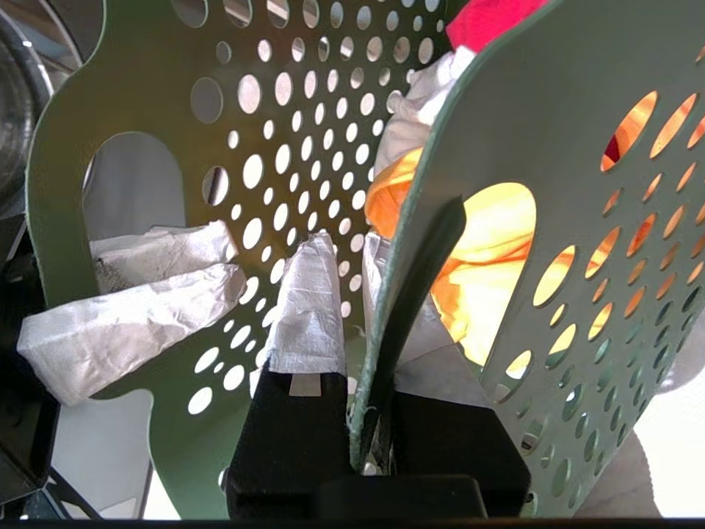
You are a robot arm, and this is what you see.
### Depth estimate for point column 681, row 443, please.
Roughly 58 centimeters.

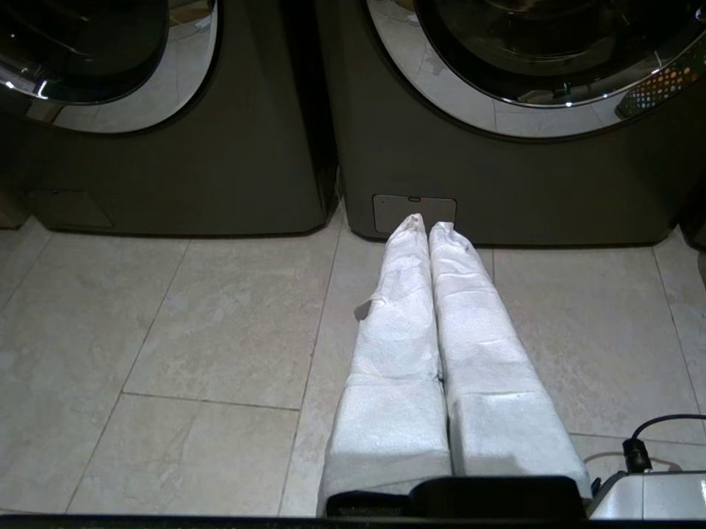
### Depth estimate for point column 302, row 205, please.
Roughly 99 centimeters.

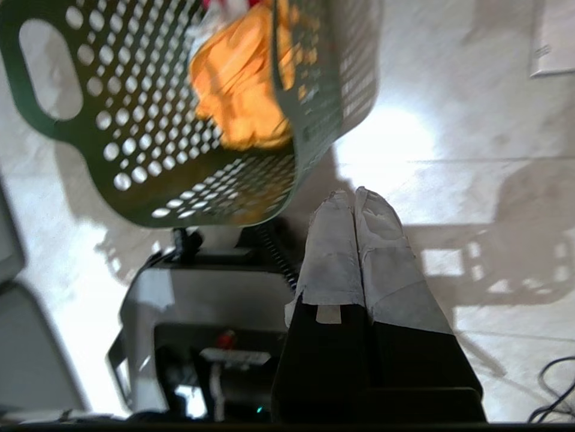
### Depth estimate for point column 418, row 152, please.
Roughly 64 centimeters.

